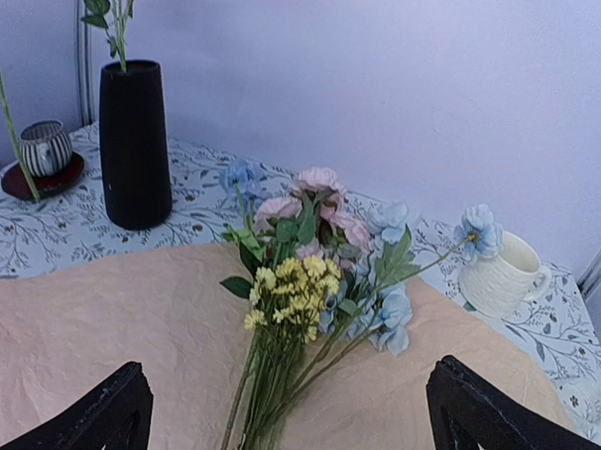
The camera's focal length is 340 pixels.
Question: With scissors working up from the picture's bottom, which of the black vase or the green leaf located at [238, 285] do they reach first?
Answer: the green leaf

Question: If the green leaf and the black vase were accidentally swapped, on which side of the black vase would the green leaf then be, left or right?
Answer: left

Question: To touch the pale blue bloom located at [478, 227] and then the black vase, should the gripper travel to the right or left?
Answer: left

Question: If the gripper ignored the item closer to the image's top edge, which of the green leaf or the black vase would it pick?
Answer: the green leaf

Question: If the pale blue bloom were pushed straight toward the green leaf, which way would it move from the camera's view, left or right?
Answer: left

